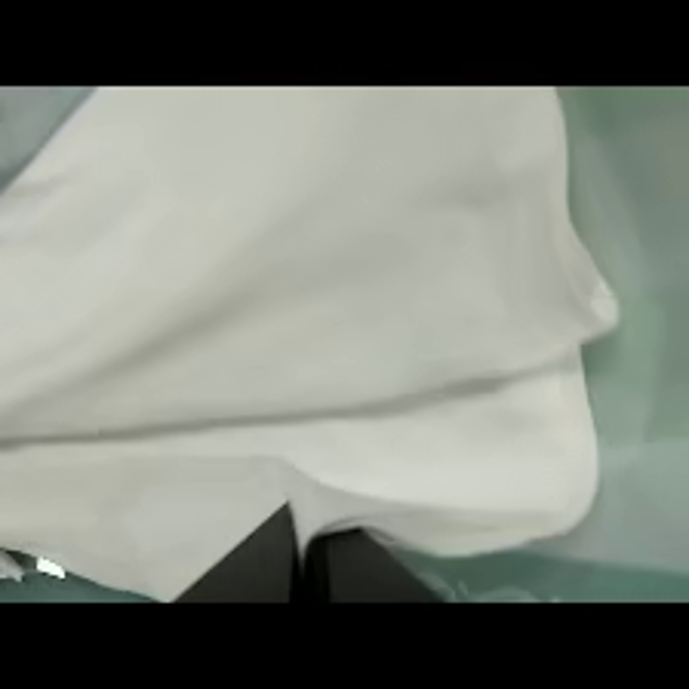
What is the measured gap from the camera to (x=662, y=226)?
0.636 ft

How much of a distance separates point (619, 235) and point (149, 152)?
180 mm

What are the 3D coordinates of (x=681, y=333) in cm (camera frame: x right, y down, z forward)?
(10.7, -1.4, 19.9)

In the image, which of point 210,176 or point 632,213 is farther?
point 210,176

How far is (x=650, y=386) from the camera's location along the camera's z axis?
208mm

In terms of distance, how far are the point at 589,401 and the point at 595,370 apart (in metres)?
0.011

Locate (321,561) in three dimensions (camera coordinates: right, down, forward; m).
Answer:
(0.005, 0.042, 0.167)

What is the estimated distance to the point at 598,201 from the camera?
203 millimetres

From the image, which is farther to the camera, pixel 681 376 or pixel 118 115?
pixel 118 115

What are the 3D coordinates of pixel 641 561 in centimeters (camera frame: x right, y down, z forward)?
(10.9, 5.7, 22.5)

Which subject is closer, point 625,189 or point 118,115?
point 625,189

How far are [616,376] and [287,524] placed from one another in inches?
4.44

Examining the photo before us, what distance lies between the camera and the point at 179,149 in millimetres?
277

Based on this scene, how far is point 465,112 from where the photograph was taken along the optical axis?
0.716 feet

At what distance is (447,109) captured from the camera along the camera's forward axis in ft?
0.724

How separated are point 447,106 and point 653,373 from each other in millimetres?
103

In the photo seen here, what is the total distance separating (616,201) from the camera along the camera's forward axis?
19.9cm

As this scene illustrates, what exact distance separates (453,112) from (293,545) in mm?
143

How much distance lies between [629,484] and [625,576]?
1.28 inches

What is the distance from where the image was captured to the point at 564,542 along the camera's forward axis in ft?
0.787

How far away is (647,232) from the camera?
0.197m
